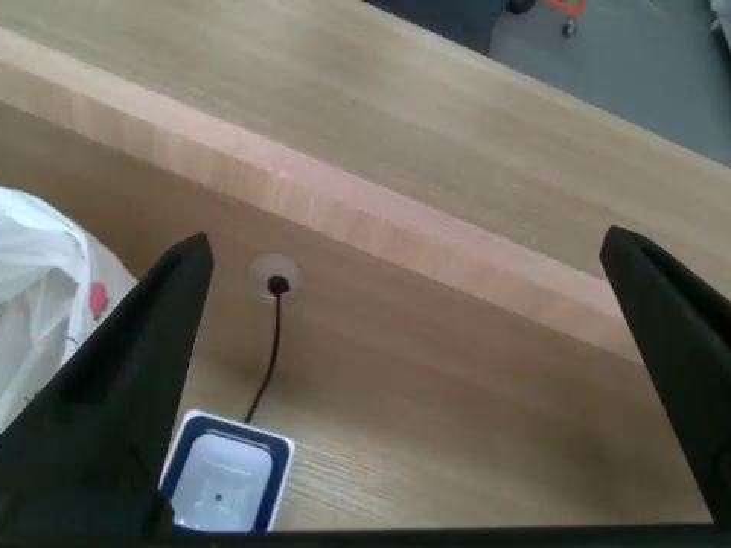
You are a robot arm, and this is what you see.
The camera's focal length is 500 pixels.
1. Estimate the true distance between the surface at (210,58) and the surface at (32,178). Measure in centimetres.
33.6
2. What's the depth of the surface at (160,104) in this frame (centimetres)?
30.3
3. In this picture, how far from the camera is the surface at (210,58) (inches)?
13.2
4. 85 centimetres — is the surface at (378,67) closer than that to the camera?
yes
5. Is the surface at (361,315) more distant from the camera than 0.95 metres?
no
